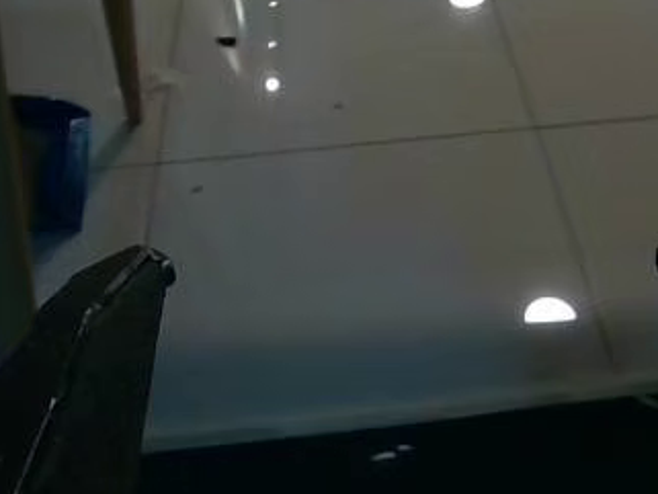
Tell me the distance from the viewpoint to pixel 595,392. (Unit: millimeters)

~957 mm.

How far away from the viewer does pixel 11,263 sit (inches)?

~26.6 in.

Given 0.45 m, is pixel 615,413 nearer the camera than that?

No.

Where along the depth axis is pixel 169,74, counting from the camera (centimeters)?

~139.2 cm.

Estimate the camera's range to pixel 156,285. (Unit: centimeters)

~10.5 cm.

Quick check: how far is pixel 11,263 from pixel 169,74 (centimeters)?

~77.6 cm.

